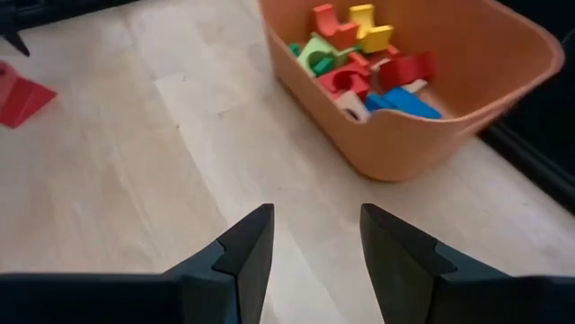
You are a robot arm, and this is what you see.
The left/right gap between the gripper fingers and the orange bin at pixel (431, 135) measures 9.4 cm right.
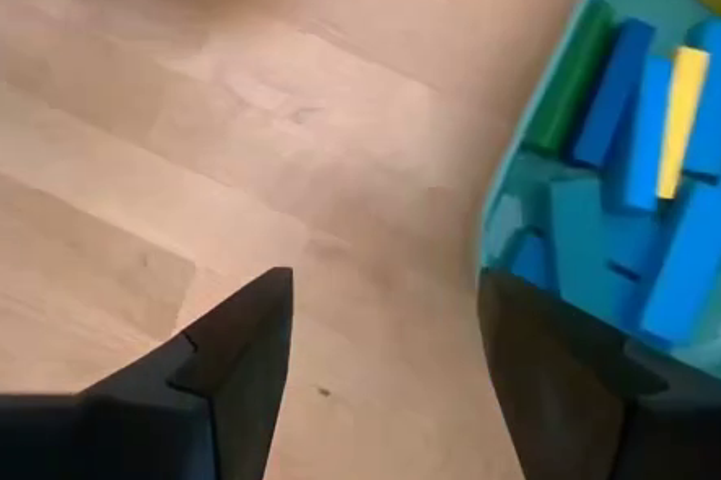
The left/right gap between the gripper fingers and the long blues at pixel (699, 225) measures 16.2 cm right.
